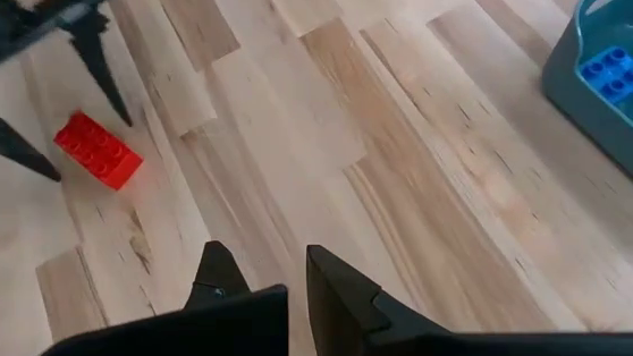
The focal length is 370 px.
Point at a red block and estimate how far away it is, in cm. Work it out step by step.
Location: (96, 150)
Edges: (65, 123), (130, 177)
Span in pixels = √((130 - 65)² + (177 - 123)²) = 85 px
Physical span ≈ 6.4 cm
Depth = focal length · physical span / span in pixels = 370 · 6.4 / 85 = 27.9 cm
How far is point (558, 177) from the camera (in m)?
0.24
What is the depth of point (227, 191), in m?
0.27
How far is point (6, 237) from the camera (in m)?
0.29
